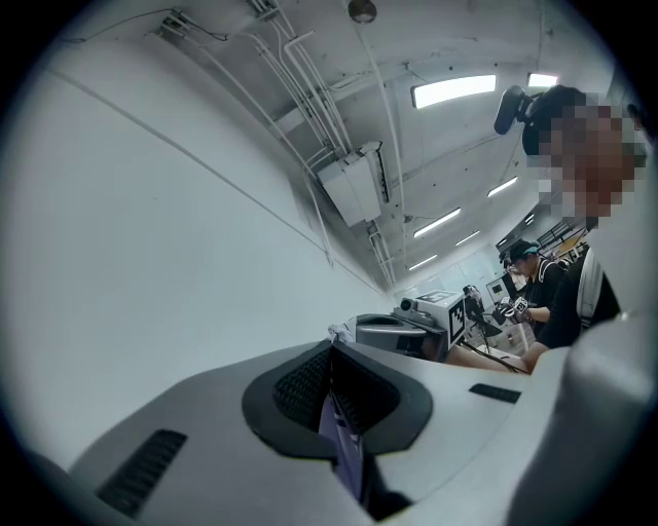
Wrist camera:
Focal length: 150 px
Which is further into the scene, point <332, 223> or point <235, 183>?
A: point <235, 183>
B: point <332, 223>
B
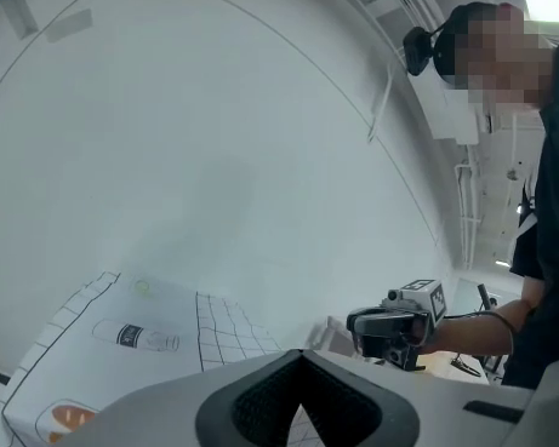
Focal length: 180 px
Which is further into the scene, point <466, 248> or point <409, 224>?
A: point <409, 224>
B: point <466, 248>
B
